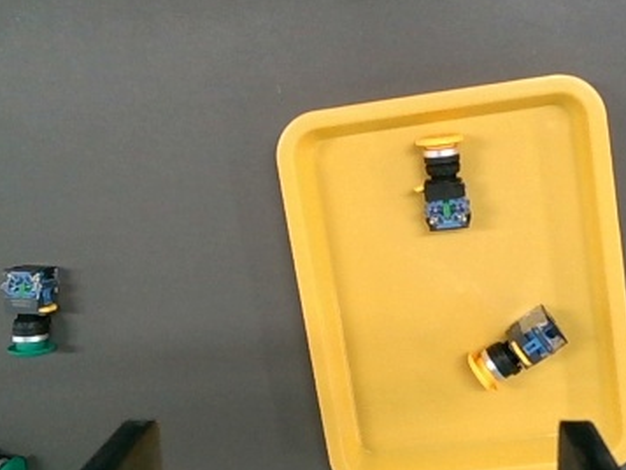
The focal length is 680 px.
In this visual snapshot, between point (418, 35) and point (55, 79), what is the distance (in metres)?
0.321

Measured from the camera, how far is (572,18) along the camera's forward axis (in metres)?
0.519

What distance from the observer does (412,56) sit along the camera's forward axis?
55.1 cm

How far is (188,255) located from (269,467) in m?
0.210

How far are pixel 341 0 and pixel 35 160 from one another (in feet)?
1.014

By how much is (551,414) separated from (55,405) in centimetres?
45.9

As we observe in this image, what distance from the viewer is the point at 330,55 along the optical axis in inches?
22.25

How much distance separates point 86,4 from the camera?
0.601 metres

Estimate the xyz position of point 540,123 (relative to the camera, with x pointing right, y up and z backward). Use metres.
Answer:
(0.187, 0.091, -0.537)

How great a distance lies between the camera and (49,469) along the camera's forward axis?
2.261 ft

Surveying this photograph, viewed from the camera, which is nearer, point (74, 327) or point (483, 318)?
point (483, 318)

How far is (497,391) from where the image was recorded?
585 mm

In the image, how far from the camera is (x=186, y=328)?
0.636 metres

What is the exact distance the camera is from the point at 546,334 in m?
0.540

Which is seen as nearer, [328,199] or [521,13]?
[521,13]

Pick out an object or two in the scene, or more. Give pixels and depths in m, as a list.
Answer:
- yellow tray (298, 239): 0.567 m

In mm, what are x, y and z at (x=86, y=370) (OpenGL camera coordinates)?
(-208, -126, -663)
